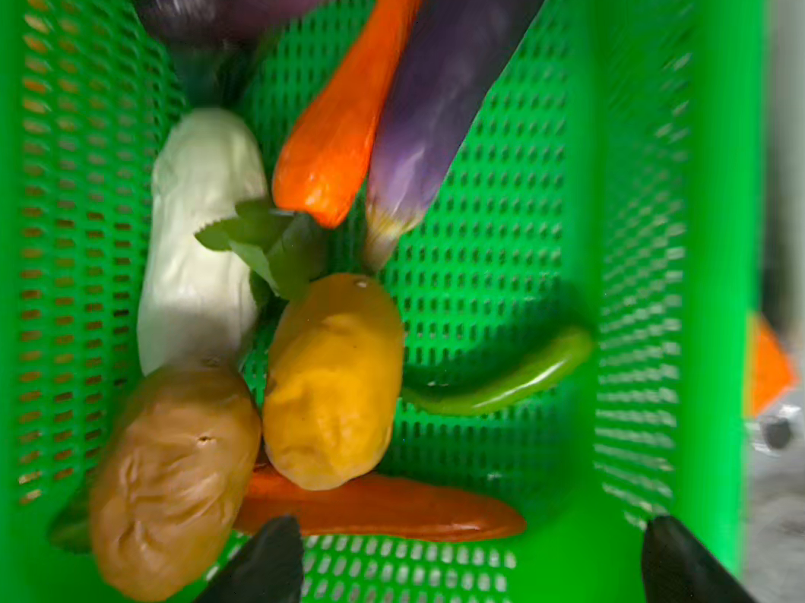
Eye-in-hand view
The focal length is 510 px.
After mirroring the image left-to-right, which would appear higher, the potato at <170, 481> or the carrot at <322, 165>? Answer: the carrot
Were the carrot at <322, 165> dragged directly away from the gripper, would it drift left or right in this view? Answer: left
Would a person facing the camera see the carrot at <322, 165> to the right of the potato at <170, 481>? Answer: no
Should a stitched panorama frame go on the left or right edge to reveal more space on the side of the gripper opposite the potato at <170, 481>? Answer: right
